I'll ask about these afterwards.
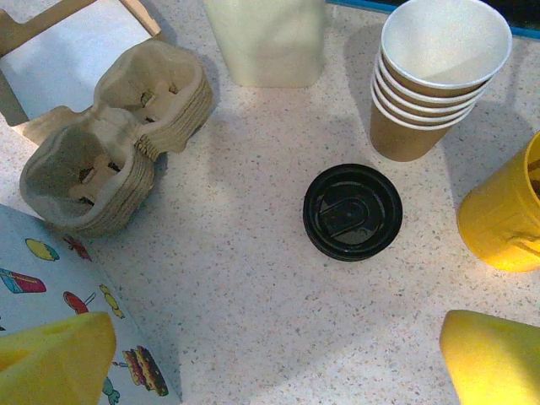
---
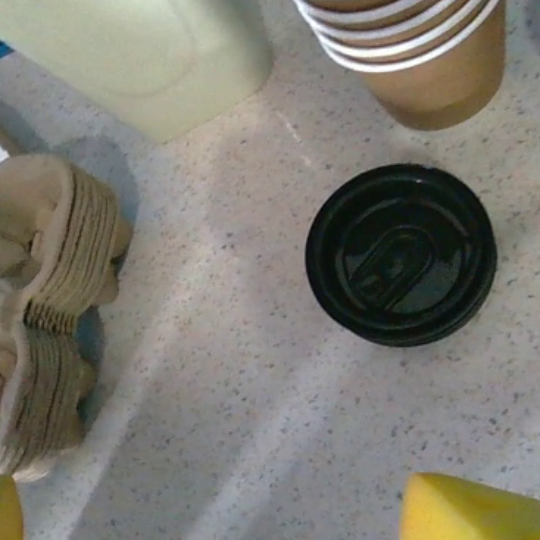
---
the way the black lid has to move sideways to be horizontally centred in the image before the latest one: left.
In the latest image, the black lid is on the right.
